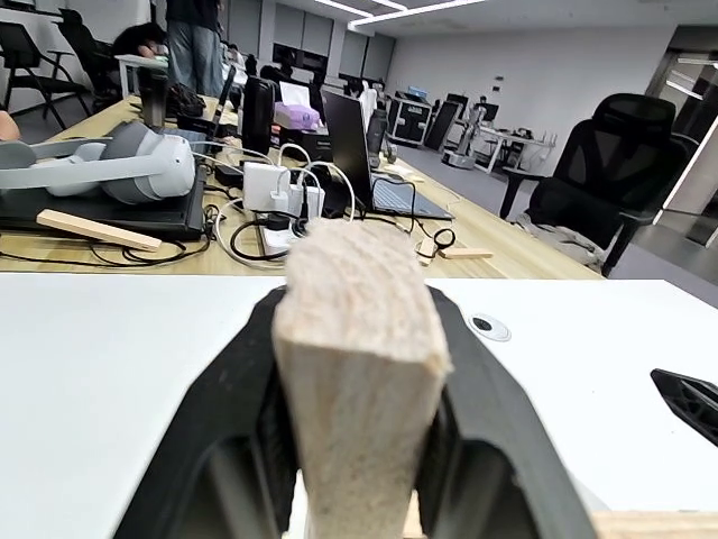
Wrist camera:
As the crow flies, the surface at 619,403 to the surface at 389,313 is forty-five centimetres.
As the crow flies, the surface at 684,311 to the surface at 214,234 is eighty-seven centimetres.
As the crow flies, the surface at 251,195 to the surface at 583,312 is fifty-eight centimetres.
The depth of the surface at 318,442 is seven centimetres.
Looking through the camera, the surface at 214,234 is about fifty-three centimetres away.
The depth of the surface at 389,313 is six centimetres.
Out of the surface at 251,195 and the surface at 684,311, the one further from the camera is the surface at 684,311.
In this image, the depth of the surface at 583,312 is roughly fifty-six centimetres.
